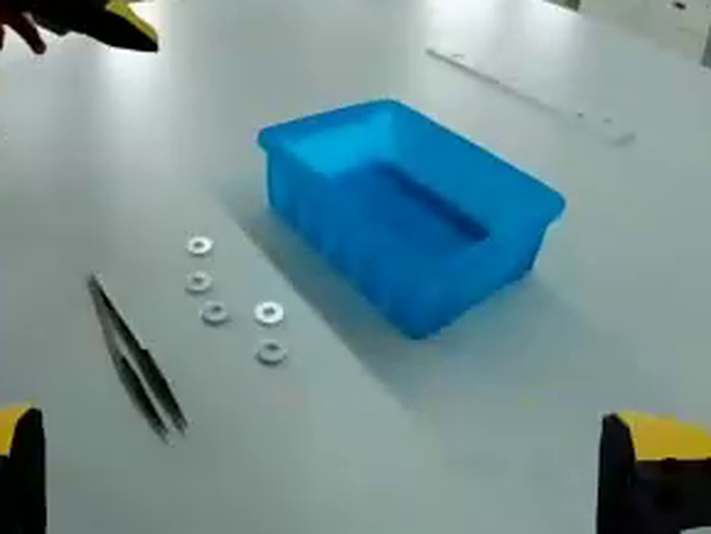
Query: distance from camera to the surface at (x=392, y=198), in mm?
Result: 365 mm.
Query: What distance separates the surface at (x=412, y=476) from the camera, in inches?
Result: 8.4 in.
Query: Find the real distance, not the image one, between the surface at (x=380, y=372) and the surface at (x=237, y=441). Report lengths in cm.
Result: 7.8 cm.
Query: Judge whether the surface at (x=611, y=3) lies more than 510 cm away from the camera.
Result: No.
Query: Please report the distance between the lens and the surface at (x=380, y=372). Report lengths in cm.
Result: 25.5 cm.
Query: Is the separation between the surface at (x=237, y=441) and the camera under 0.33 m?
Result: Yes.
